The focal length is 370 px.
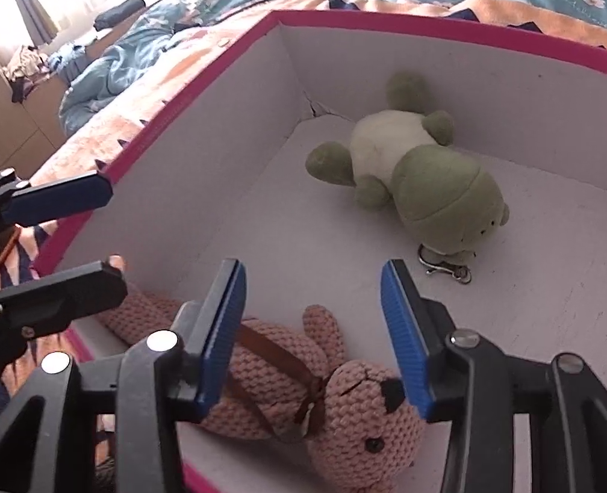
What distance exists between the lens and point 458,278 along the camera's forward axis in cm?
19.8

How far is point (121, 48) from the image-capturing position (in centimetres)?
81.0

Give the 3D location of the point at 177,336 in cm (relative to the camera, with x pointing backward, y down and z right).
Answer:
(-8.2, 2.2, -2.9)

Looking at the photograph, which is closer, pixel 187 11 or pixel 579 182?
pixel 579 182

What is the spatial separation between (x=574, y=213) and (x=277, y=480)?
0.733 ft

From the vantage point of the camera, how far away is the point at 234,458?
0.136 m

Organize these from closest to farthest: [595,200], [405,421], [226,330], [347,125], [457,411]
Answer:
[457,411] → [226,330] → [405,421] → [595,200] → [347,125]

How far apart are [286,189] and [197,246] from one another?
7.8cm

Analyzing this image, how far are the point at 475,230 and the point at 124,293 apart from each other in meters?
0.148

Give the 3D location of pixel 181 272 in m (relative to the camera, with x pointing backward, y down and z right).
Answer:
(-0.255, 0.020, -0.086)

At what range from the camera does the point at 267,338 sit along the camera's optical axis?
6.39 inches

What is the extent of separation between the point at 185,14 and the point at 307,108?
0.829 meters

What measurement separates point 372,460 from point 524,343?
104 mm

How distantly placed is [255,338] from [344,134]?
0.603 ft

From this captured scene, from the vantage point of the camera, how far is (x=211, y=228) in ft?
0.868

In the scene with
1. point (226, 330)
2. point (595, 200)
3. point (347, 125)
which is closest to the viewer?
point (226, 330)

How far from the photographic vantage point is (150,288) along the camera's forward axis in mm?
236

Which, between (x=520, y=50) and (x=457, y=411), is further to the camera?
(x=520, y=50)

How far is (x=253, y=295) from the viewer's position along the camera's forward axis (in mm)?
236

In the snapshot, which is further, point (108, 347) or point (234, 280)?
point (108, 347)

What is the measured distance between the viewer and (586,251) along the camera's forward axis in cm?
17.7

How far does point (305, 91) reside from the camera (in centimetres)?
28.5

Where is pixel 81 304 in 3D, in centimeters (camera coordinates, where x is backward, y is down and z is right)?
(-10.6, 2.2, -7.3)
